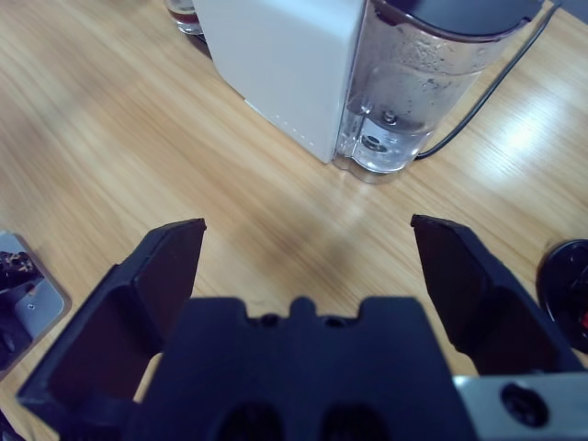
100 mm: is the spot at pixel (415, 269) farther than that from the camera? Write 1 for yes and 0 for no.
1

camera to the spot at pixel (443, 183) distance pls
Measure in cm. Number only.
28.8

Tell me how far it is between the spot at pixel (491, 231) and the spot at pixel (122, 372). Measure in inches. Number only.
12.4

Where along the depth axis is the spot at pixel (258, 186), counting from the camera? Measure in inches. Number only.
11.2

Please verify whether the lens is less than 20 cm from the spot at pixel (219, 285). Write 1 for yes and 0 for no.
0

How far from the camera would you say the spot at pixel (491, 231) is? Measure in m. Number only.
0.274

